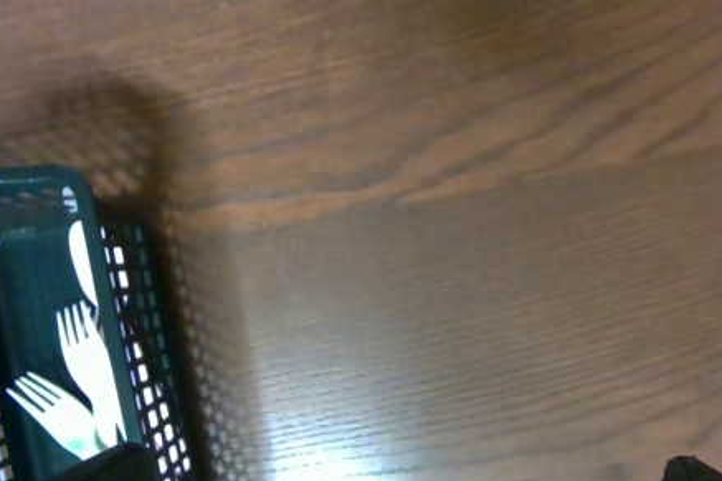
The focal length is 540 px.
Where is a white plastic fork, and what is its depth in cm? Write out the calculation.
Pixel: (53, 407)
Edge pixels: (45, 428), (74, 398)
Span in the image = sqrt((74 - 45)^2 + (428 - 398)^2) = 42 px
Physical span ≈ 2.5 cm
Depth = focal length * physical span / span in the image = 540 * 2.5 / 42 = 32.1 cm
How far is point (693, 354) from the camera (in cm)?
32.2
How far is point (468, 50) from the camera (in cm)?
31.2
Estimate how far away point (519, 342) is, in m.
0.32
